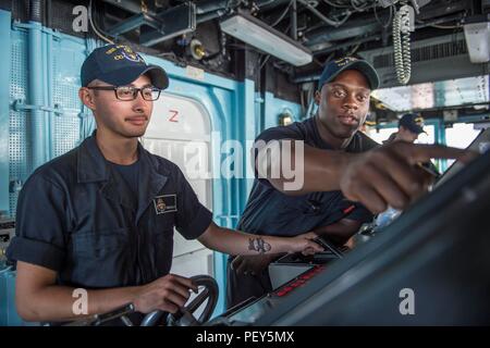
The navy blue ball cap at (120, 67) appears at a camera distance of 117 cm.
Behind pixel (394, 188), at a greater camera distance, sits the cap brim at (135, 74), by 58 cm.
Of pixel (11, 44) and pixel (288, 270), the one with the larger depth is pixel (11, 44).
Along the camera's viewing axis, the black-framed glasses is 120 cm out.
